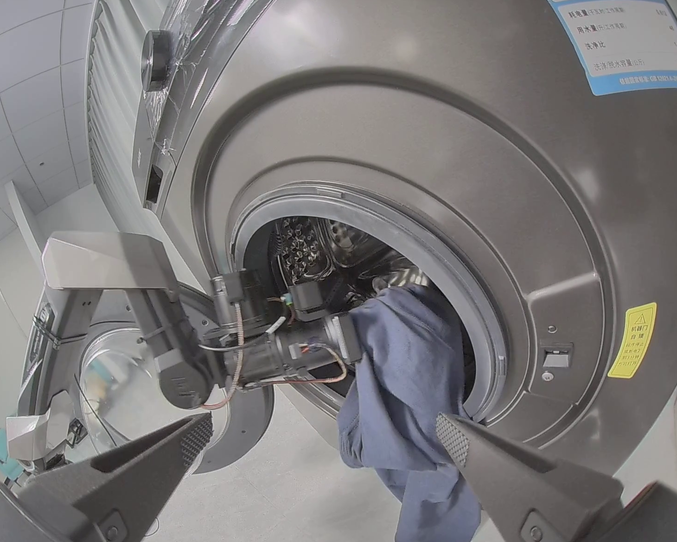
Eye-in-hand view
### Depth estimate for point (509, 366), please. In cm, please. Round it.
About 14 centimetres.

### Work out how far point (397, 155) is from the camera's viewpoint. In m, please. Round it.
About 0.12 metres.

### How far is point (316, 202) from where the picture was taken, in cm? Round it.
About 16 centimetres.

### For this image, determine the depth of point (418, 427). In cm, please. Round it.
About 19 centimetres.

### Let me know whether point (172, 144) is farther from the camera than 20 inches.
No.

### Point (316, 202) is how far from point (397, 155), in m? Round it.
About 0.06 metres.

